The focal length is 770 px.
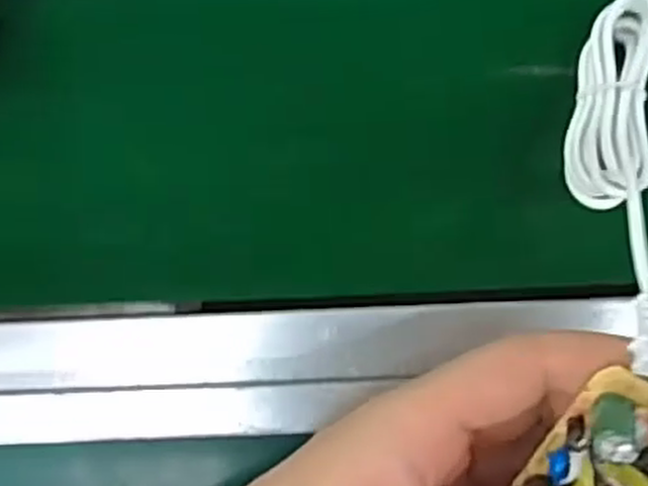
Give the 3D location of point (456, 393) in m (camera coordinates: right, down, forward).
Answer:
(0.034, 0.038, 0.208)

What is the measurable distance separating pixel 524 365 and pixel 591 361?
0.058ft

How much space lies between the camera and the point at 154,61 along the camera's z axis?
44.0 centimetres

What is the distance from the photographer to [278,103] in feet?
1.634

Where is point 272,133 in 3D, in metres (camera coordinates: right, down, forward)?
(-0.034, -0.073, 0.497)

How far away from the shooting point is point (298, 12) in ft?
1.637

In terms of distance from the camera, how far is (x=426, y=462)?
205 mm

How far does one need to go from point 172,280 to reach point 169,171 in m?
0.064

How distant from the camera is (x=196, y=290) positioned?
1.535ft

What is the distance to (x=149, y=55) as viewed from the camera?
437 millimetres

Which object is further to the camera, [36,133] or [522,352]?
[36,133]

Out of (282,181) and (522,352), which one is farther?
(282,181)

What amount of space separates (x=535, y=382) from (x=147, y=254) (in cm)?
28.2

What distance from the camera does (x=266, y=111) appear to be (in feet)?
1.617

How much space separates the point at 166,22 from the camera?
442 millimetres

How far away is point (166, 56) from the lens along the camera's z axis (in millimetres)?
445

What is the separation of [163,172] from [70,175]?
0.208ft

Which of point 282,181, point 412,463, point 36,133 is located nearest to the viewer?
point 412,463

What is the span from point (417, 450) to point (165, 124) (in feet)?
0.971

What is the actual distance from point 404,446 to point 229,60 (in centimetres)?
32.9

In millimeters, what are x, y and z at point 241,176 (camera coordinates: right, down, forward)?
(-53, -44, 485)

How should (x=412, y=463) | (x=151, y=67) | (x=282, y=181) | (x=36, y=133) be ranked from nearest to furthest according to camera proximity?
(x=412, y=463)
(x=36, y=133)
(x=151, y=67)
(x=282, y=181)

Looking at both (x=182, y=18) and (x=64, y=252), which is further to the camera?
(x=182, y=18)
